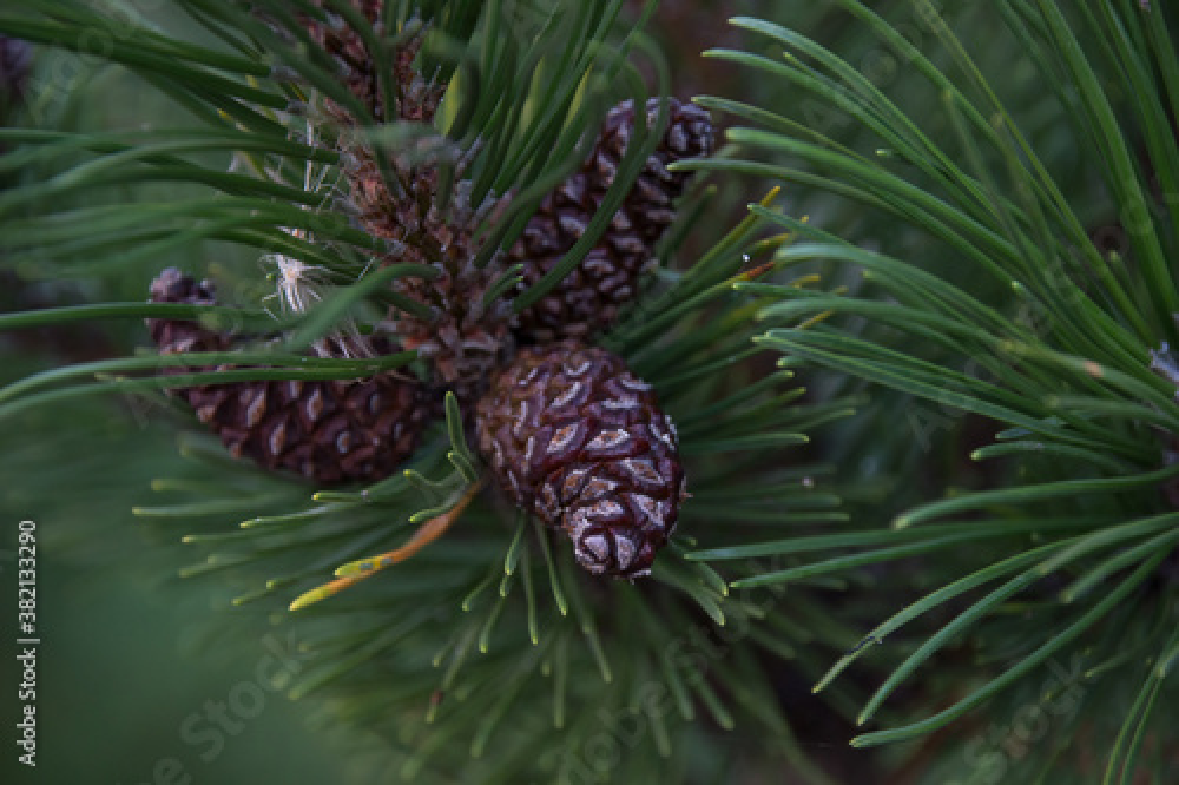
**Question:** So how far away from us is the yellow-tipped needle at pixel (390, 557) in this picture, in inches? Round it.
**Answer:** The camera is 8 inches from the yellow-tipped needle at pixel (390, 557).

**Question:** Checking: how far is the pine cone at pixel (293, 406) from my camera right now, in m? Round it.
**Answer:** 0.23 metres.

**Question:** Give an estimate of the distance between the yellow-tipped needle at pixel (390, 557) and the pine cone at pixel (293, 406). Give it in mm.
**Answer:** Somewhere around 28 millimetres.

